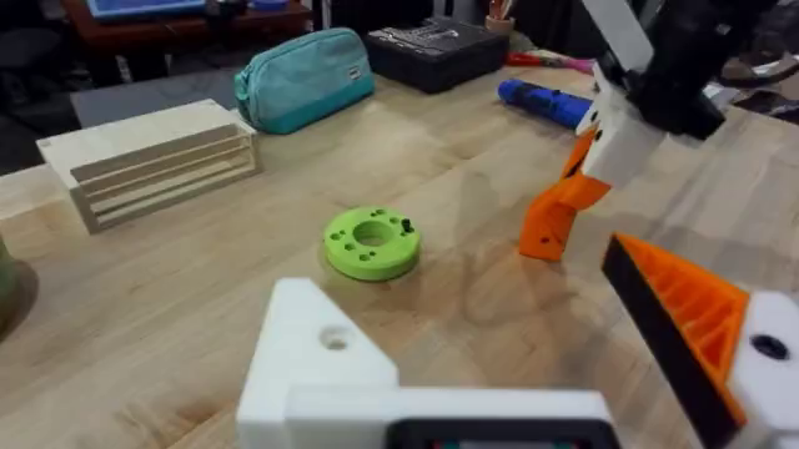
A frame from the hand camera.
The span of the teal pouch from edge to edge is 106 millimeters.
